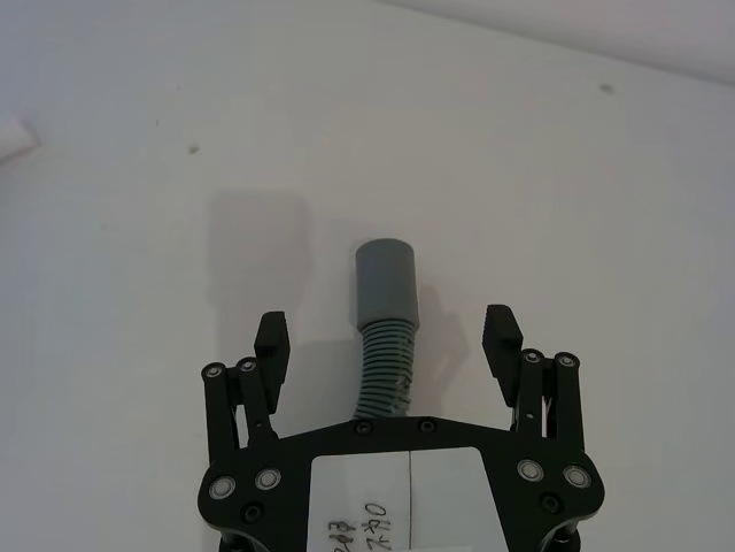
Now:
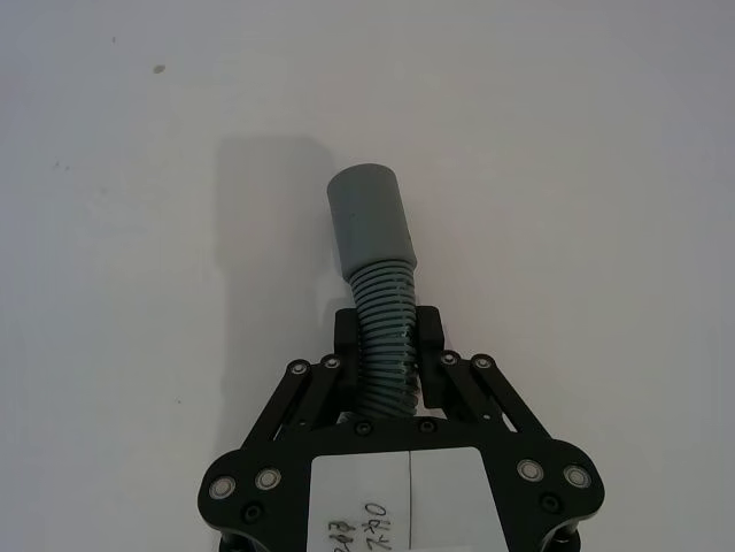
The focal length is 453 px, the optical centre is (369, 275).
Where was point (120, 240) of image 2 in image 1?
[155, 299]
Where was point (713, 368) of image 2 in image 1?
[653, 424]
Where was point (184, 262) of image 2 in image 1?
[209, 319]
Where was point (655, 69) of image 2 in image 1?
[605, 171]
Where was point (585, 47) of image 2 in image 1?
[548, 151]
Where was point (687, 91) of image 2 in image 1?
[630, 190]
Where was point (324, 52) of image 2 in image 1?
[333, 147]
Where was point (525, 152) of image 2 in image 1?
[498, 236]
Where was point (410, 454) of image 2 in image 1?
on the gripper
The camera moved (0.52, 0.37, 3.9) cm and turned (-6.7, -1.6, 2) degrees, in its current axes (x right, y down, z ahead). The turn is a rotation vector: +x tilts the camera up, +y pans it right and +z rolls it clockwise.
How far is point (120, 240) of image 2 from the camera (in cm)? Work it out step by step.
Match in image 1: (155, 299)
Lens distortion: small
Without the rotation = (155, 299) rotated by (6.7, 1.6, -2) degrees = (170, 253)
Shift in x = 170 − 120 = 50 px
Pixels from centre = 170 − 369 = -199 px
Depth = (focal length × move right − pixels from centre × move ahead) ÷ shift = (453 × 0.52 − (-199) × 3.9) ÷ 50 = (235.56 − (-776.1)) ÷ 50 = 1011.66 ÷ 50 = 20.2 cm
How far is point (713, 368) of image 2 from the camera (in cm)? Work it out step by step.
Match in image 1: (653, 424)
Lens distortion: small
Without the rotation = (653, 424) rotated by (6.7, 1.6, -2) degrees = (666, 359)
Shift in x = 666 − 713 = -47 px
Pixels from centre = 666 − 369 = 297 px
Depth = (focal length × move right − pixels from centre × move ahead) ÷ shift = (453 × 0.52 − 297 × 3.9) ÷ (-47) = (235.56 − 1158.3) ÷ (-47) = -922.74 ÷ (-47) = 19.6 cm
